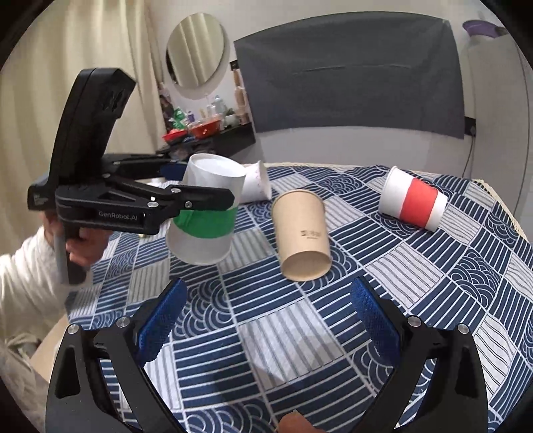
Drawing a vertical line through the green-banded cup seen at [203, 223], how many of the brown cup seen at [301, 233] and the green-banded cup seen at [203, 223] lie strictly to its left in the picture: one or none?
none
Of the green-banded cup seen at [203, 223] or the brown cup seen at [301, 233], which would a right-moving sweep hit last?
the brown cup
